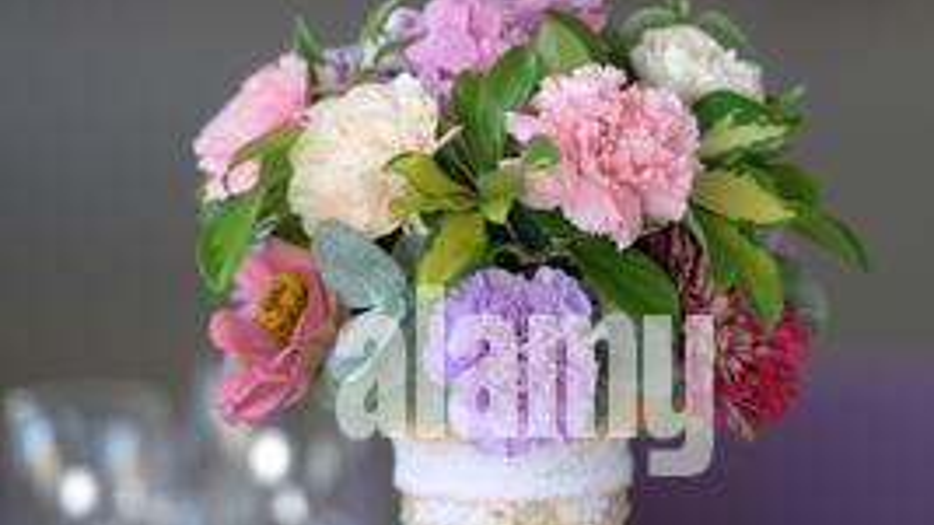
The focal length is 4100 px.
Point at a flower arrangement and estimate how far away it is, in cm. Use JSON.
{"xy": [512, 201], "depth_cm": 134.2}
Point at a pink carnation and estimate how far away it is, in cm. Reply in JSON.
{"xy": [494, 15], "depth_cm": 137.5}
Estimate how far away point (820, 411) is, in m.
2.29
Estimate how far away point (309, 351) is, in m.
1.39
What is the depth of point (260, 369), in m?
1.38
